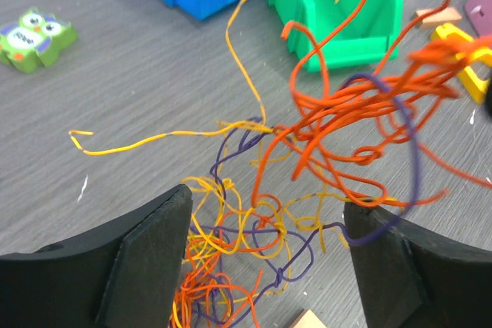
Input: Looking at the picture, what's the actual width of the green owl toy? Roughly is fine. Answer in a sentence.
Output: Width-wise, the green owl toy comes in at 3 in.
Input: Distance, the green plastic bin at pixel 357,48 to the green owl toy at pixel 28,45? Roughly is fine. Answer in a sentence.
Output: The actual distance between the green plastic bin at pixel 357,48 and the green owl toy at pixel 28,45 is close to 14 in.
